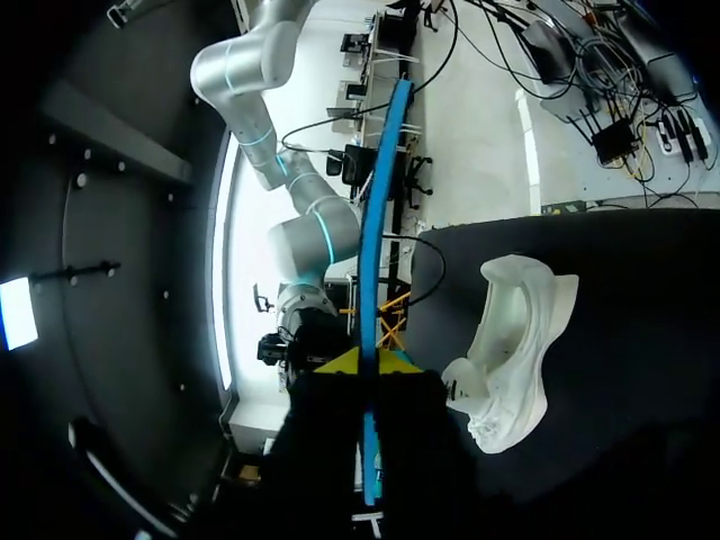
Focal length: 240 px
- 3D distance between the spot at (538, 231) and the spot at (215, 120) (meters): 3.89
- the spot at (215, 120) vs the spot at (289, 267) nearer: spot at (289, 267)
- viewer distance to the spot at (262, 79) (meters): 0.27
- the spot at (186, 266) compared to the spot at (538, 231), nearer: spot at (538, 231)
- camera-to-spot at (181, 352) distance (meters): 2.60
